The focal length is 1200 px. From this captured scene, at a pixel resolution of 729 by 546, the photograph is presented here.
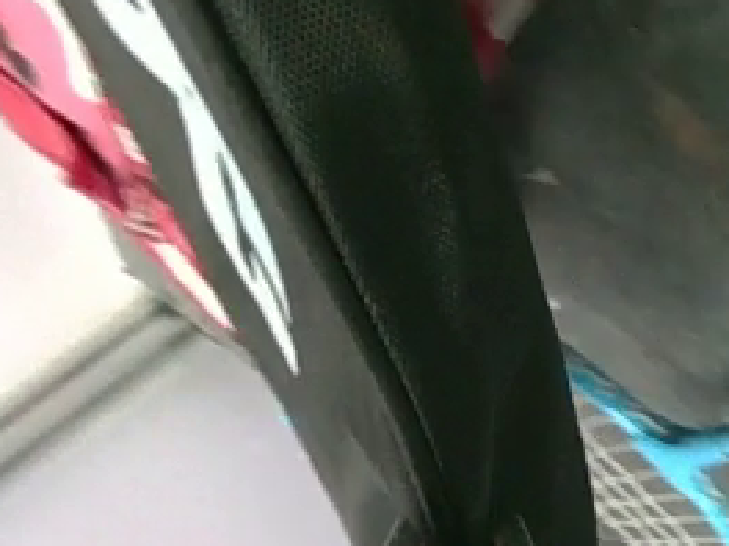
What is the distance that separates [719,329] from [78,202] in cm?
44.8

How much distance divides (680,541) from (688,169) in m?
0.13

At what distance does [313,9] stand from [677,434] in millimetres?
218

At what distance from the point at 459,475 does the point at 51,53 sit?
1.069ft

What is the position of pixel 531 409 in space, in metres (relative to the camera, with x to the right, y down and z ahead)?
(0.019, 0.015, 0.131)

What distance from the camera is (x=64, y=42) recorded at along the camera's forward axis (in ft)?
1.31

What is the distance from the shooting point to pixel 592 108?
0.28m

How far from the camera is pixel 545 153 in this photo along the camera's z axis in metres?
0.30

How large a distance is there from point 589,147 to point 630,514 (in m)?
0.13

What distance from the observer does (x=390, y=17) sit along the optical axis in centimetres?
11.6

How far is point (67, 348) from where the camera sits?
70.3 centimetres

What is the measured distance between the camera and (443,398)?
12.3cm

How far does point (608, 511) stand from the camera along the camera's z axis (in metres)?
0.36

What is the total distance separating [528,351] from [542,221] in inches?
7.61

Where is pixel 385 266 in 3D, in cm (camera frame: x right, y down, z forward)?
(0.2, 0.0, 11.9)

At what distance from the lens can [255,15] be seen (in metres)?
0.11

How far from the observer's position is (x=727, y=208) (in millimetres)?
260

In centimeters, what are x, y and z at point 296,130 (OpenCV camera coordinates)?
(-0.6, -1.3, 11.5)
